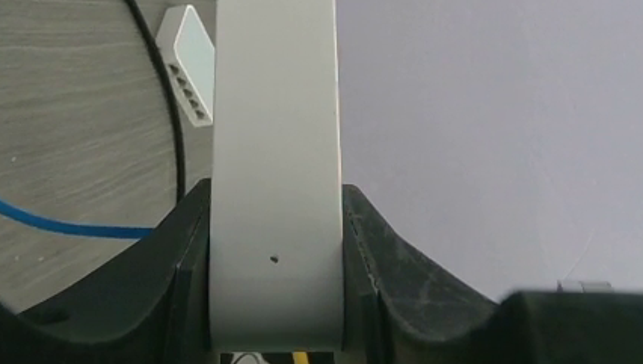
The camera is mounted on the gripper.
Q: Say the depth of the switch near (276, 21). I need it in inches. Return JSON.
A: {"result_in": 4.7}
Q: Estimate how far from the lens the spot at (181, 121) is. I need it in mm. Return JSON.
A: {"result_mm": 605}
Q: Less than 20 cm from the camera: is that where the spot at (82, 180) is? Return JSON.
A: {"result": false}
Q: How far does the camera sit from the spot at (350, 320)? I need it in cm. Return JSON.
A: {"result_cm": 8.8}
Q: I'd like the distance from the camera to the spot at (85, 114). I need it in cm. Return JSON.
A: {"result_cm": 45.4}
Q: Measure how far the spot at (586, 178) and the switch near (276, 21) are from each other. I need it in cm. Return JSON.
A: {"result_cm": 72.7}
